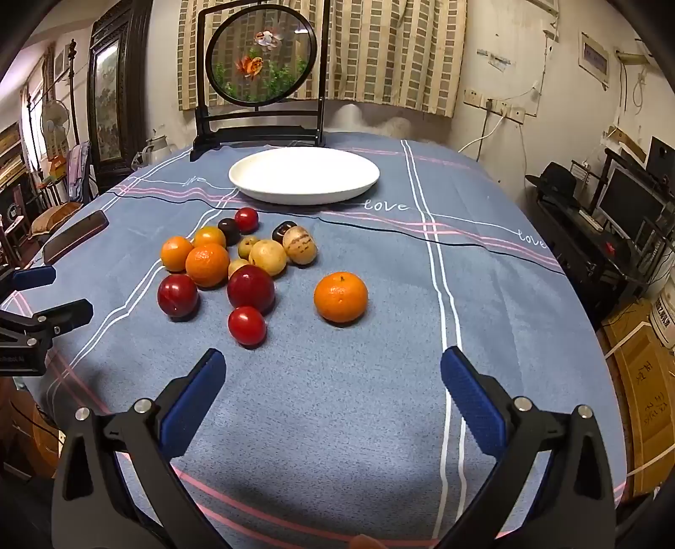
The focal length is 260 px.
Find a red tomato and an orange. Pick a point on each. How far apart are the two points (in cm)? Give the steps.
Red tomato: at (247, 327), depth ≈ 18.2 cm
Orange: at (341, 296), depth ≈ 20.0 cm
Difference in the image plane ≈ 7.3 cm
Depth difference = 20.0 - 18.2 = 1.8 cm
Straight-line distance = sqrt(difference in the image plane^2 + depth difference^2) = sqrt(7.3^2 + 1.8^2) = 7.5 cm
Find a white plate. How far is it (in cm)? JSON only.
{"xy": [291, 176], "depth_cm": 44.5}
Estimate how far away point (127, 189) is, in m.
0.423
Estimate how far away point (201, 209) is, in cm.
35.1
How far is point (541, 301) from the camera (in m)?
0.232
